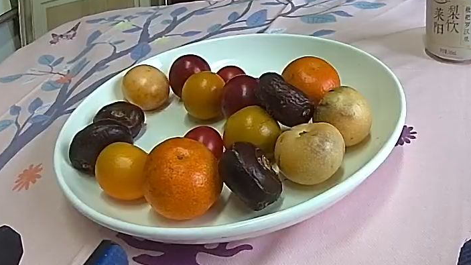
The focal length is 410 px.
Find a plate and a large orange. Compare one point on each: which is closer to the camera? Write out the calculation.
Plate: pixel (256, 52), depth ≈ 38.8 cm
Large orange: pixel (182, 182), depth ≈ 21.3 cm
Depths: 21.3 < 38.8
Answer: large orange
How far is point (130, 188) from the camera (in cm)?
23.6
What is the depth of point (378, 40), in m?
0.440
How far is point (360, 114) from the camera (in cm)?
26.0
